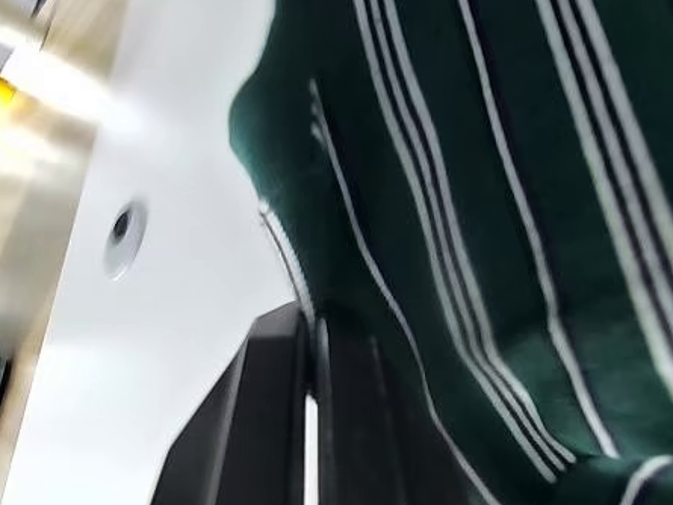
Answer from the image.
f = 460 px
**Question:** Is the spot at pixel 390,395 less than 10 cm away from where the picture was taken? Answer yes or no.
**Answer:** Yes

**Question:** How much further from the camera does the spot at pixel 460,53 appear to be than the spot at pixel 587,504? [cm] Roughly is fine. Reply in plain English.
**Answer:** By about 5 cm.

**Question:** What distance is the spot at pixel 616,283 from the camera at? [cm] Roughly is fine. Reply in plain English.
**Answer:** It's roughly 11 cm from the lens.

